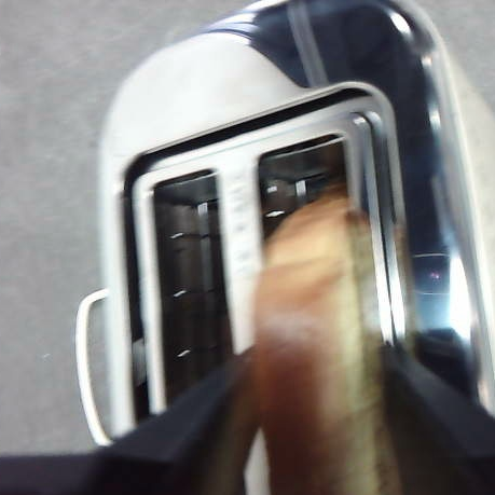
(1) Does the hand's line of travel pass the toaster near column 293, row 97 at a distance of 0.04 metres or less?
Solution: No
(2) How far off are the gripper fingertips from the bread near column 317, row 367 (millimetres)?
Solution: It measures 17 millimetres.
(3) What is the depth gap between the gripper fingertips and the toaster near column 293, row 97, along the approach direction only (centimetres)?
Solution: Looks like 6.1 centimetres.
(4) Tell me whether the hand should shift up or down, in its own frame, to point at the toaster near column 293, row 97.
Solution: Shift up.
